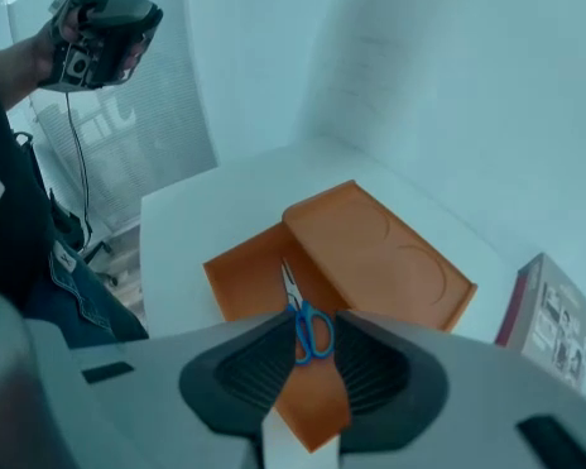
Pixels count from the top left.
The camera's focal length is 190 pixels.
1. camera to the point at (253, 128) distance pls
82.9 centimetres
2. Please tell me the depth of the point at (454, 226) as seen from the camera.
32.6 centimetres
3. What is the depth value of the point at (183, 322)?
24.4 centimetres
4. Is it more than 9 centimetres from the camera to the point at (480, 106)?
yes
